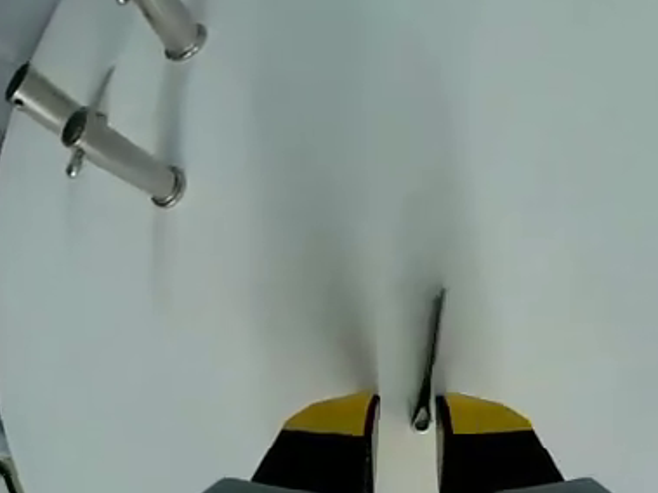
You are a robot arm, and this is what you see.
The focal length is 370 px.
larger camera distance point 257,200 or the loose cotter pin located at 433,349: point 257,200
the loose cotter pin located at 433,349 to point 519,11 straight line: 17.3 centimeters
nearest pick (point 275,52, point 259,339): point 259,339
